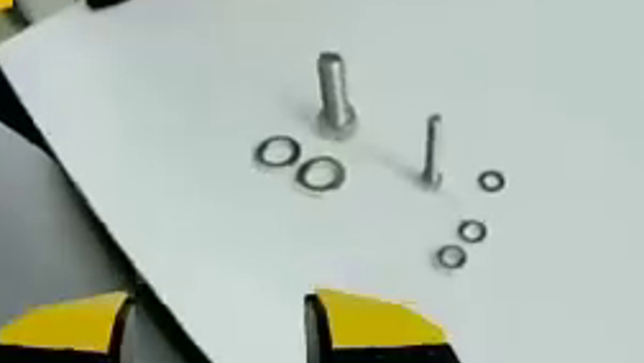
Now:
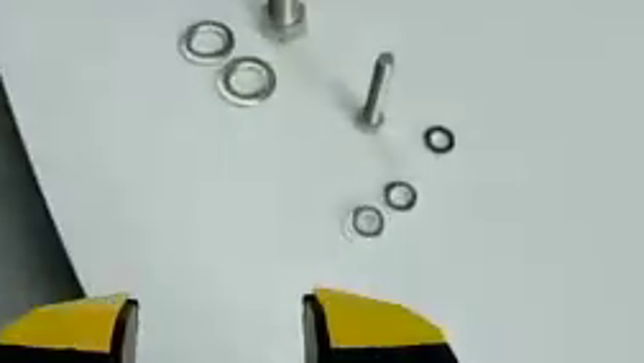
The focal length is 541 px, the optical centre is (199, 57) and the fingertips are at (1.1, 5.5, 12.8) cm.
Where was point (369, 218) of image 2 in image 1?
[452, 254]
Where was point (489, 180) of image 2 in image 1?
[548, 204]
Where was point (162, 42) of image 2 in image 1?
[237, 160]
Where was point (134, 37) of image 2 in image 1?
[211, 161]
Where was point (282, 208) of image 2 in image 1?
[376, 265]
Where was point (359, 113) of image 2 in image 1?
[420, 177]
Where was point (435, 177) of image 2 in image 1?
[497, 211]
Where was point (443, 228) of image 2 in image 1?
[515, 253]
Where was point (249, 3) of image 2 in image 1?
[305, 115]
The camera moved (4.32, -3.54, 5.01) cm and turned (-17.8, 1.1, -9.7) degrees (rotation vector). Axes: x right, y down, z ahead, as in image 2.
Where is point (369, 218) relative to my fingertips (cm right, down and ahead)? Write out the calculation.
Match in image 1: (452, 254)
Lens distortion: too large to triangulate
Depth by eye ≈ 26.5 cm
Right of the camera ≈ 8.9 cm
Down from the camera ≈ 8.4 cm
Offset = (right, down, depth) - fingertips = (8.9, 8.4, 26.5) - (1.1, 5.5, 12.8) = (7.8, 2.9, 13.7) cm
Between the fingers? no
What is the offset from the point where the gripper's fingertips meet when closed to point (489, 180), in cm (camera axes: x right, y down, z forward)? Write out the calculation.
Match in image 1: (548, 204)
Lens distortion: too large to triangulate
Depth by eye ≈ 26.7 cm
Right of the camera ≈ 16.2 cm
Down from the camera ≈ 6.9 cm
Offset = (right, down, depth) - fingertips = (16.2, 6.9, 26.7) - (1.1, 5.5, 12.8) = (15.1, 1.4, 13.9) cm
Between the fingers? no
